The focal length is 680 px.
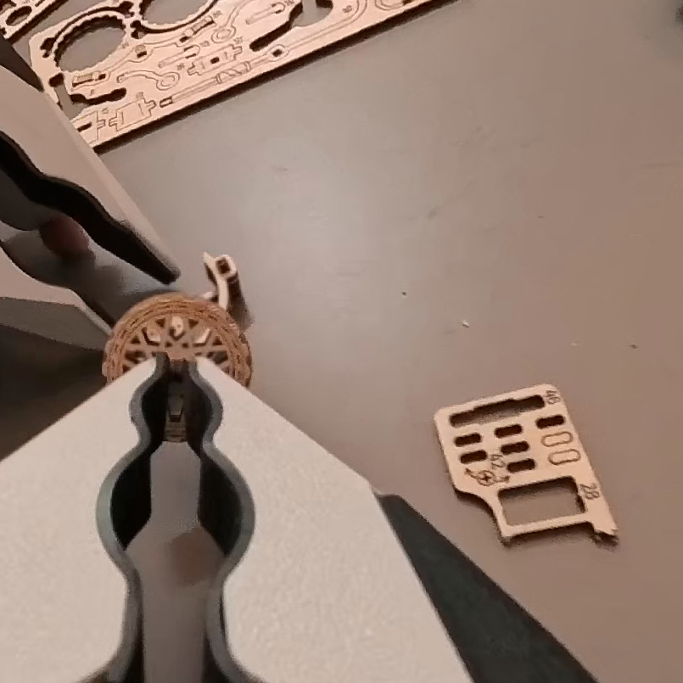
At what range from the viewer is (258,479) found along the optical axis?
0.10m

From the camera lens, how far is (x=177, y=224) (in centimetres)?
23.0

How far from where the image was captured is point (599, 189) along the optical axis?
0.691 feet

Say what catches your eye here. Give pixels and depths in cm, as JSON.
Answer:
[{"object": "small wooden spoked wheel", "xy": [176, 334], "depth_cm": 15.2}]

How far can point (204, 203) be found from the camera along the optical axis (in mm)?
234

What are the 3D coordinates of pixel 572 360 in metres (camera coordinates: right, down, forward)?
(0.052, 0.007, 0.184)

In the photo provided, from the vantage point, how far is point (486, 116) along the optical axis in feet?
0.77

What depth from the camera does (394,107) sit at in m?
0.24

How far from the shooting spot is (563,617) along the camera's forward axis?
150 mm

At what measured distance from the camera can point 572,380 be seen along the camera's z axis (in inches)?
7.11
